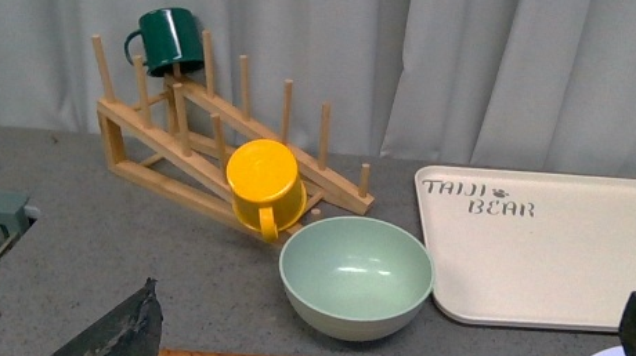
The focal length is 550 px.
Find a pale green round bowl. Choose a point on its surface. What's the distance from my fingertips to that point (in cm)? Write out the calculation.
Where the fingertips would meet: pixel (391, 307), depth ≈ 10.2 cm
Pale green round bowl: pixel (356, 273), depth ≈ 54.0 cm
Forward = object depth - fingertip depth = 54.0 - 10.2 = 43.8 cm
Right of the fingertips ≈ 1.0 cm
Down from the fingertips ≈ 4.7 cm
Total distance = sqrt(forward^2 + right^2 + down^2) = sqrt(43.8^2 + 1.0^2 + 4.7^2) = 44.1 cm
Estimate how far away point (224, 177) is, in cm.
59.5
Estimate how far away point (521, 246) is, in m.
0.62
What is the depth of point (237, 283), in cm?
53.9
